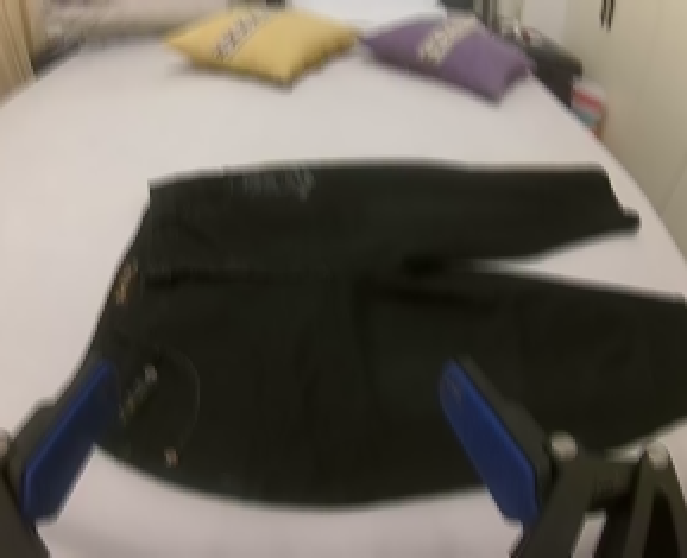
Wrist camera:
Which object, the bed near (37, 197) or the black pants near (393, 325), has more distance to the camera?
the bed
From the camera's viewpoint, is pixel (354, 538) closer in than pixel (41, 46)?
yes
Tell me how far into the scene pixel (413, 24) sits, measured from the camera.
about 100.2 centimetres
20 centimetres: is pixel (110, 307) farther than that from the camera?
yes
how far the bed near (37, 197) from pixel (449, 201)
about 70.8 centimetres
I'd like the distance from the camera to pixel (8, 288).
about 39.6 centimetres
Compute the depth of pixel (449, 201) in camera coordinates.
about 56.3 centimetres
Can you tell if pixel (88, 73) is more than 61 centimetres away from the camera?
yes
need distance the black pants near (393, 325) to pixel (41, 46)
about 259.3 centimetres
